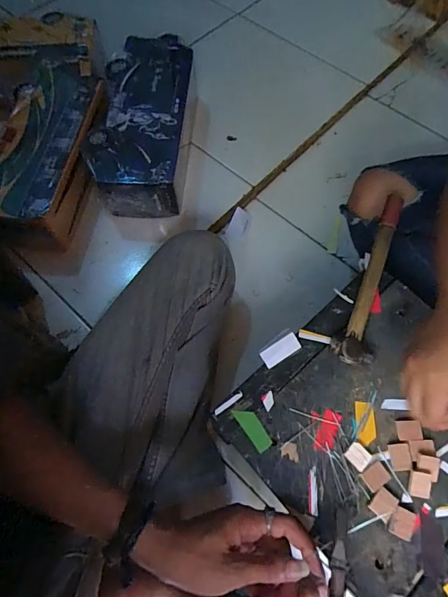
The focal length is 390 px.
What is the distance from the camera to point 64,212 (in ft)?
2.23

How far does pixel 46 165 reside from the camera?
2.123ft

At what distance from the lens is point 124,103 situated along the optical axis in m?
0.68

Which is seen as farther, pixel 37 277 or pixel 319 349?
pixel 37 277

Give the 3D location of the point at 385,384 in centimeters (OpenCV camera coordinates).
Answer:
(17.9, 9.5, 42.9)

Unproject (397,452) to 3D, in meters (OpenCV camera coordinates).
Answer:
(0.178, 0.157, 0.399)

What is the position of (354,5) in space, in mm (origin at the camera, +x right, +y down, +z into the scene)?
(381, -854, 1079)

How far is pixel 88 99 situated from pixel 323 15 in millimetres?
830

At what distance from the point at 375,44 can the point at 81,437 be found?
109.7 centimetres

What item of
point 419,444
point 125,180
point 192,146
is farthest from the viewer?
point 192,146

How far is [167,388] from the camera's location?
0.54 m

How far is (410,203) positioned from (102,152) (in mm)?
493

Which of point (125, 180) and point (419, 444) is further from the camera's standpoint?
point (125, 180)

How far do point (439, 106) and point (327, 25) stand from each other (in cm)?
45.3

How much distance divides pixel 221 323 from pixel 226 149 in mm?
395

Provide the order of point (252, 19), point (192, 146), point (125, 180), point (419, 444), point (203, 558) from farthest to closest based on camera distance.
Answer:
point (252, 19) → point (192, 146) → point (125, 180) → point (419, 444) → point (203, 558)

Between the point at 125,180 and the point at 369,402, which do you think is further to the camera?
the point at 125,180

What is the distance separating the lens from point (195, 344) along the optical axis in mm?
556

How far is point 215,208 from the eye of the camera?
0.72 m

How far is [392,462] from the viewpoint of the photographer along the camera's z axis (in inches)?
15.64

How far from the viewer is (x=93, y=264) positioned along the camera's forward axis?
2.245ft

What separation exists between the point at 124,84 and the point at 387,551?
0.77 m

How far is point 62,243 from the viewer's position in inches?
27.00
